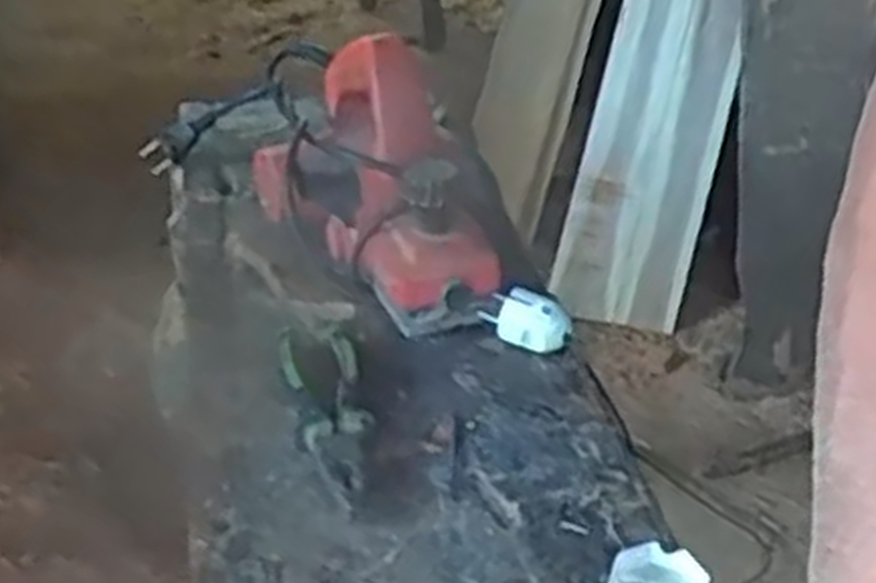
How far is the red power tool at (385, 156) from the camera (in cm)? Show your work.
Opposite edges: (339, 48), (454, 328)
Physical size across the view ≈ 21.3 cm
Size in the image = √((454 - 339)² + (328 - 48)²) = 303 px
Focal length ≈ 1200 px
Depth = focal length · physical size / size in the image = 1200 · 21.3 / 303 = 84.4 cm
